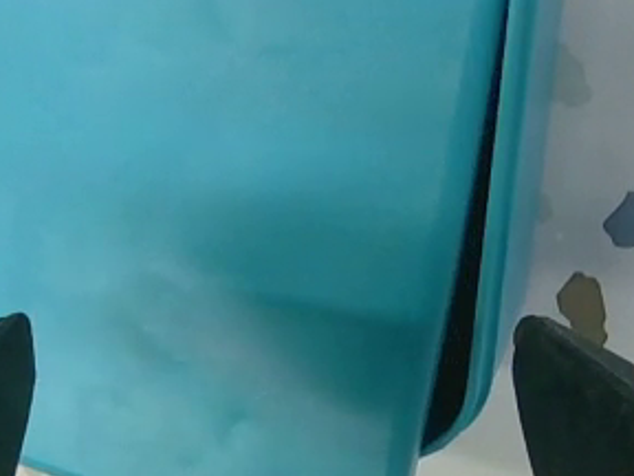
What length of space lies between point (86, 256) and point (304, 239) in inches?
1.85

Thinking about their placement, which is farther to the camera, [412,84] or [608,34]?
[608,34]

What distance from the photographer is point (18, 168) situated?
17.5 centimetres

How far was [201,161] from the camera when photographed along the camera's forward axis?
163 mm

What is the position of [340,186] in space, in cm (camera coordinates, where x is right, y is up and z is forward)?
(0.4, 0.9, 15.6)

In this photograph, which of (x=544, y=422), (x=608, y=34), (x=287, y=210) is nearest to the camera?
(x=544, y=422)

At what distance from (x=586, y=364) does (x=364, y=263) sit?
2.00 inches

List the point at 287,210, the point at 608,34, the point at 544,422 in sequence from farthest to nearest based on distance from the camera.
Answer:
the point at 608,34 → the point at 287,210 → the point at 544,422

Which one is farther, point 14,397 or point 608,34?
point 608,34

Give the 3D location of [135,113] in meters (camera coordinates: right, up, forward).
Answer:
(-0.035, 0.024, 0.165)

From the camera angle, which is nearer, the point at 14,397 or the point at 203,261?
the point at 14,397

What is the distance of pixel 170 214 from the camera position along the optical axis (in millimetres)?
168

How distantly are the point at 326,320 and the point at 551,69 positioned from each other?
8.3 centimetres

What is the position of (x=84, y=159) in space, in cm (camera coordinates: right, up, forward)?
(-4.6, 1.5, 17.0)

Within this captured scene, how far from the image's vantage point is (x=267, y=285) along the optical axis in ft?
0.539

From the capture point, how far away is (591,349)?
12.5 cm

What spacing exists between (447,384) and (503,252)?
2.9 centimetres

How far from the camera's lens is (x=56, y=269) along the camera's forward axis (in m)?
0.178

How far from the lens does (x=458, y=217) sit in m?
0.154

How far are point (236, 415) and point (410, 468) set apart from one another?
3.5cm

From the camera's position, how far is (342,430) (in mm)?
165

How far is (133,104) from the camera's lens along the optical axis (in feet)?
0.538
